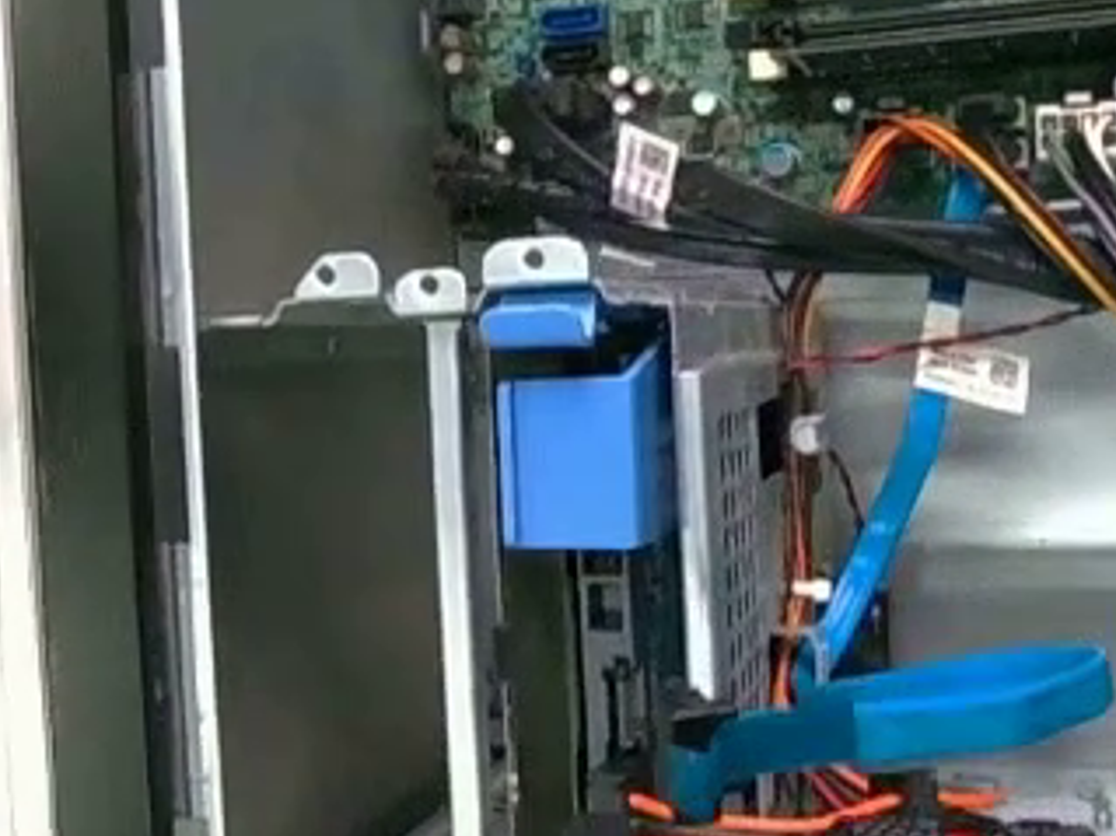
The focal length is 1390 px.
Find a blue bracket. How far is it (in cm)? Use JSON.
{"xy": [995, 701], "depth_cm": 17.9}
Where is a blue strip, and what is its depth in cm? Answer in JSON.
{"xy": [872, 561], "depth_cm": 29.2}
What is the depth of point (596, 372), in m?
0.221
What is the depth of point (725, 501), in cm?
24.5
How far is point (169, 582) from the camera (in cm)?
22.3
